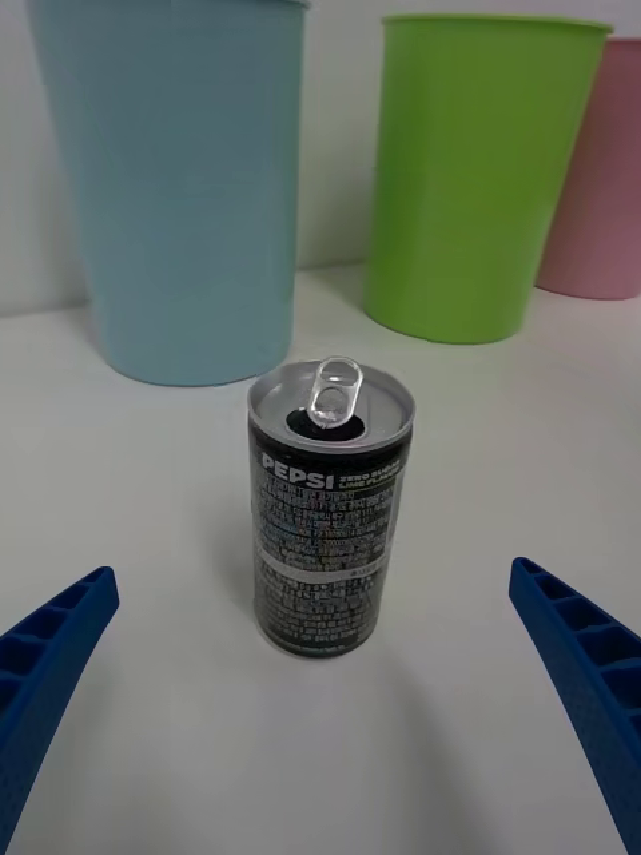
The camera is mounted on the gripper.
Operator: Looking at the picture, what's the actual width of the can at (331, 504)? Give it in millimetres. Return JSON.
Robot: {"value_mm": 49}
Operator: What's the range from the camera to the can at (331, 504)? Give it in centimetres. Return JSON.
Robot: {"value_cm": 16}
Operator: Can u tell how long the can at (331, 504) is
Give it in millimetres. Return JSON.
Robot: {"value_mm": 109}
